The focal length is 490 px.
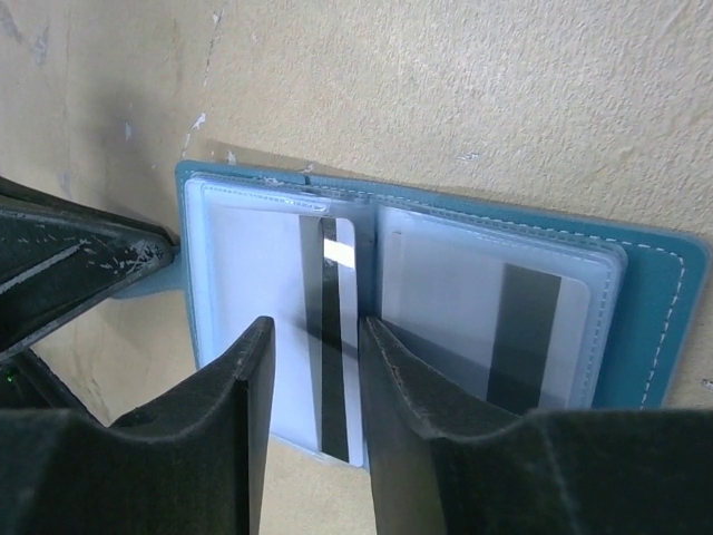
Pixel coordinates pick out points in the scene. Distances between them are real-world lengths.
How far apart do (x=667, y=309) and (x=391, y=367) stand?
5.8cm

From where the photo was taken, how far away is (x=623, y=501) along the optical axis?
31 mm

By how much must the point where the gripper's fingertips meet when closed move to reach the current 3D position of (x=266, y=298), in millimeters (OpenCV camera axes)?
(-18, -7, 12)

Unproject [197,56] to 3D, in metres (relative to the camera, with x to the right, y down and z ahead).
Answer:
(-0.058, -0.076, 0.171)

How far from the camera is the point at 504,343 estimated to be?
0.390 ft

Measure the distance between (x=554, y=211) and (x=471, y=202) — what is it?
1.9cm

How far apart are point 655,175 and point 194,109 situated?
151 mm

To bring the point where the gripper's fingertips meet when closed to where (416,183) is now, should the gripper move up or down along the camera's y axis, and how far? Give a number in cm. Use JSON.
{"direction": "up", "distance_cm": 4.1}

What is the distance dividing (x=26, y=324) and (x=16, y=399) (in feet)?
0.835

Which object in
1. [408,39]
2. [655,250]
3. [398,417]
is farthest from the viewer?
[408,39]

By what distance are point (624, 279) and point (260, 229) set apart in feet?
0.332

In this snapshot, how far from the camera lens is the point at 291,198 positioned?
0.476ft

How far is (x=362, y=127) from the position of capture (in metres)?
0.139

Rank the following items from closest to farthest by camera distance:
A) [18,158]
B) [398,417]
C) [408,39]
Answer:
[398,417], [408,39], [18,158]

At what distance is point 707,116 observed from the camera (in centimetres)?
9.4

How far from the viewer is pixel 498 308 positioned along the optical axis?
4.63 inches

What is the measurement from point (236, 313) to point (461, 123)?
0.100 m

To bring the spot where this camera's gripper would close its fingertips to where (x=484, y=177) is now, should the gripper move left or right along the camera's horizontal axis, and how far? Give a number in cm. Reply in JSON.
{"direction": "right", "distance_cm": 4.4}

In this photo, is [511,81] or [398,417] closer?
[398,417]

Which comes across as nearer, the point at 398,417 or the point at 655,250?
the point at 398,417

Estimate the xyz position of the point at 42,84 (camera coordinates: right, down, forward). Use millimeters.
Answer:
(-170, -99, 249)

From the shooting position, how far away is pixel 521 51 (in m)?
0.110

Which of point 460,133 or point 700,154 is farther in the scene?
point 460,133

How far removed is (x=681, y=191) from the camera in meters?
0.100

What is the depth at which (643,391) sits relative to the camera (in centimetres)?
10.8

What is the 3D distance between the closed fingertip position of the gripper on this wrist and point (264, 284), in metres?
0.024

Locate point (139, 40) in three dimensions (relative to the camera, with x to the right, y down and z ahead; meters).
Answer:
(-0.087, -0.091, 0.189)
